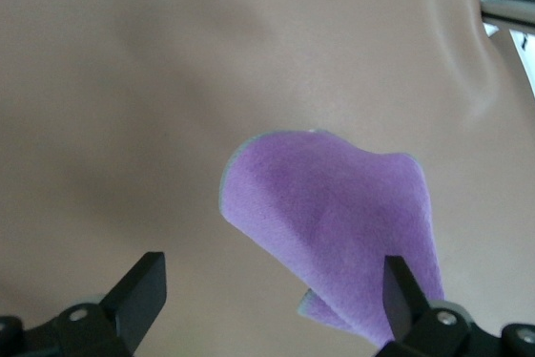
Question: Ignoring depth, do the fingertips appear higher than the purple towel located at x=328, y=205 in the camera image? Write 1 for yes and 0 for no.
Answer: 0

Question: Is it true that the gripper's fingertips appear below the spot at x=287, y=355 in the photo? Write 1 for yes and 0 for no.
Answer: 0

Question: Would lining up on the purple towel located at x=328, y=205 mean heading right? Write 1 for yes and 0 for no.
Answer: 1

